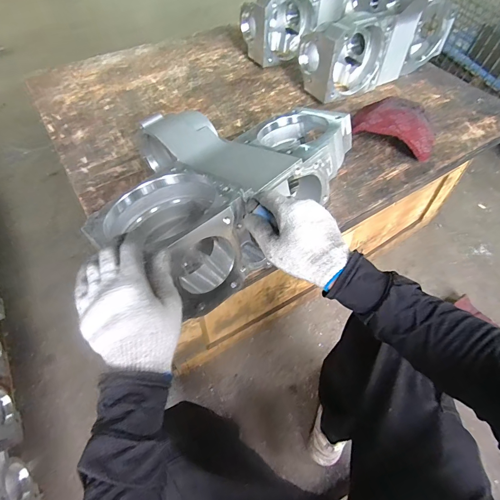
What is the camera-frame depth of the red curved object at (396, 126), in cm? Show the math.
Edge pixels: (352, 116), (432, 149)
True size across the view ≈ 20.5 cm
Apparent size = √((432 - 352)² + (149 - 116)²) = 87 px
Focal length ≈ 330 px
Distance from the camera = focal length × true size / apparent size = 330 × 20.5 / 87 = 77.8 cm
